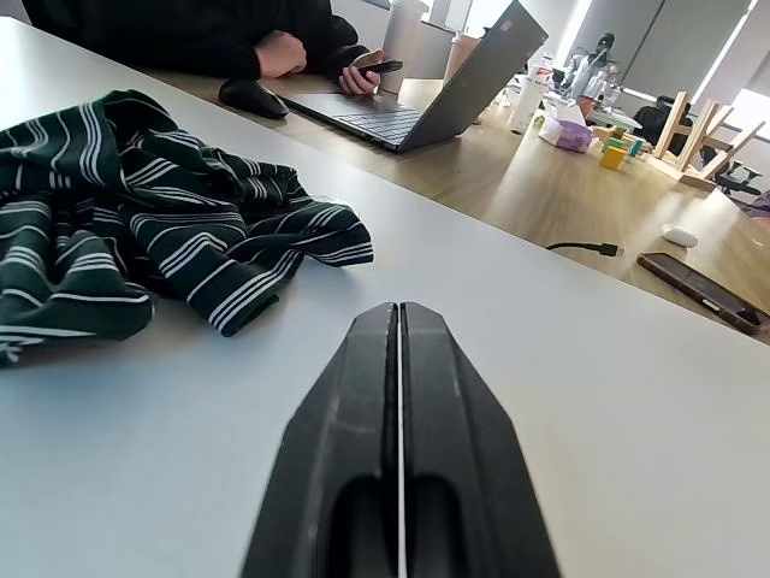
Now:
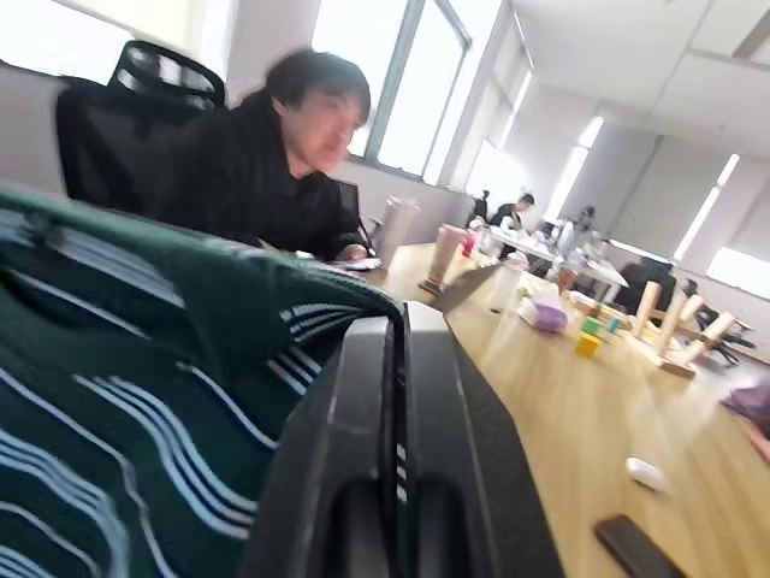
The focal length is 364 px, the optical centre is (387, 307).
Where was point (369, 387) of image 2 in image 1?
on the gripper
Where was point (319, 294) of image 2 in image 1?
moved
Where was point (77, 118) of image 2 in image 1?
out of view
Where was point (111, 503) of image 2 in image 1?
out of view
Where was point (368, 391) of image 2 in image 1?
on the gripper
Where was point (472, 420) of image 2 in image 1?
on the gripper
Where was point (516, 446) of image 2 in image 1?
on the gripper
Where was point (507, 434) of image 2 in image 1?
on the gripper
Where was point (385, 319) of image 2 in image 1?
on the gripper
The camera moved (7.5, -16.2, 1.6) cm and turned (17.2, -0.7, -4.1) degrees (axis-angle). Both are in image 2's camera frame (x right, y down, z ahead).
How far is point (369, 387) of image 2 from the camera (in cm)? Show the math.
Match in image 1: it moves with the camera, so can't triangulate
Depth ≈ 6.8 cm
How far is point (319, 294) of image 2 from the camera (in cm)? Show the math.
Match in image 1: it moved, so can't triangulate
Depth ≈ 10.0 cm
